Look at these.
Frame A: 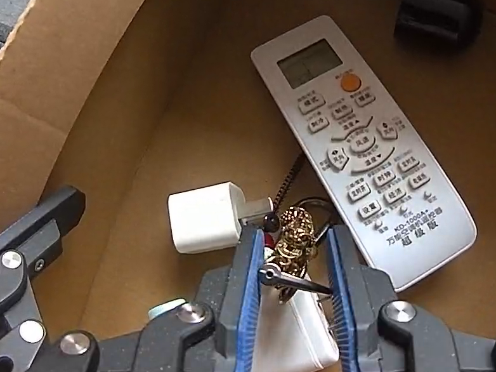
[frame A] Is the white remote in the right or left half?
right
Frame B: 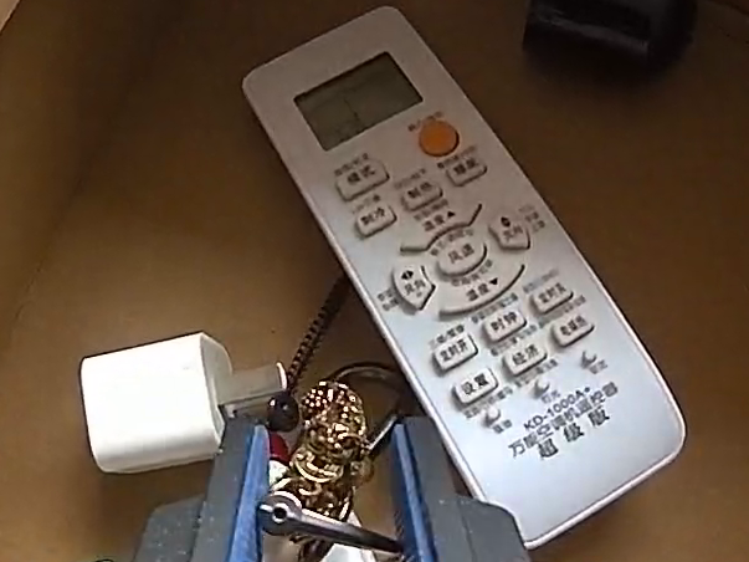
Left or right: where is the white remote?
right
